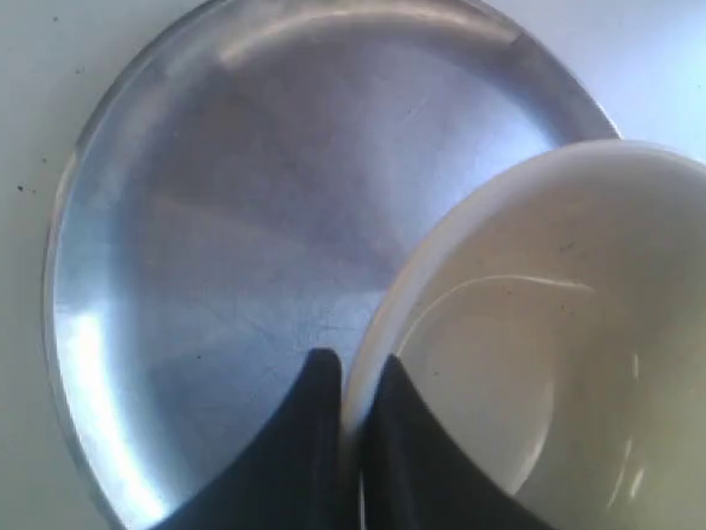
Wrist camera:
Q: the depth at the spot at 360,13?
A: The depth is 22.1cm.
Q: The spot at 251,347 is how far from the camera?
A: Close to 19.5cm.
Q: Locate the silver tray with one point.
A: 246,217
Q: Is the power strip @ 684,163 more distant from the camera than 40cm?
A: The camera can't see the power strip from here.
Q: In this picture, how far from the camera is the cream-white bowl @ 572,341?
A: Maybe 17.3cm.
